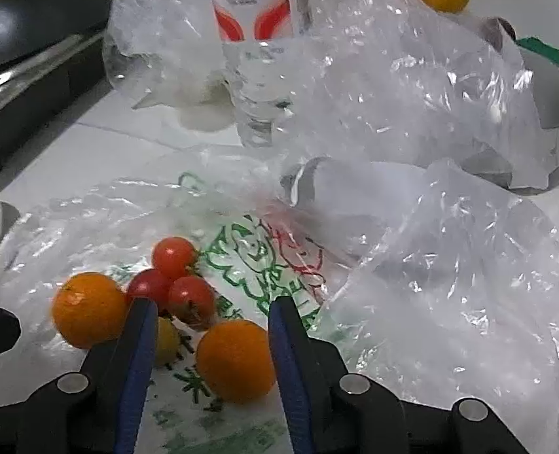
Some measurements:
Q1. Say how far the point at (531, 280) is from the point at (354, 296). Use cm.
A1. Around 8.3 cm.

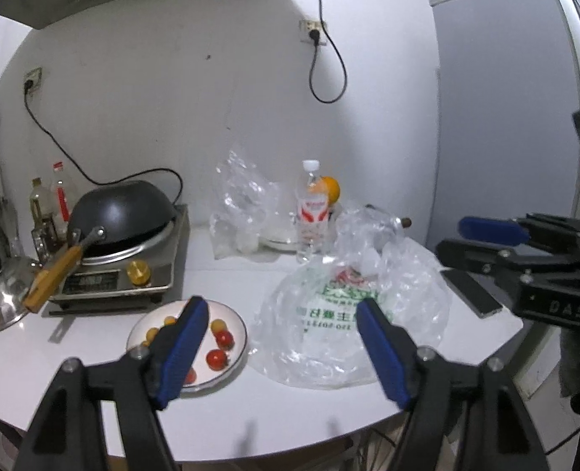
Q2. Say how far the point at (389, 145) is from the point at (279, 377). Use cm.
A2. Around 85.9 cm.

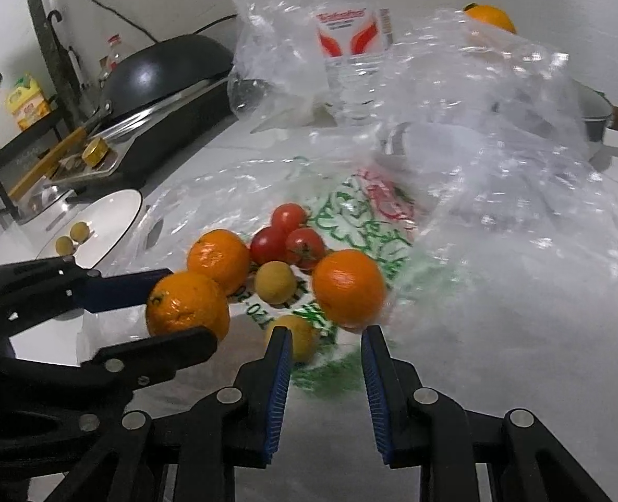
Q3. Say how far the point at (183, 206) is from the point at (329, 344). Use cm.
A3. Around 15.7 cm.

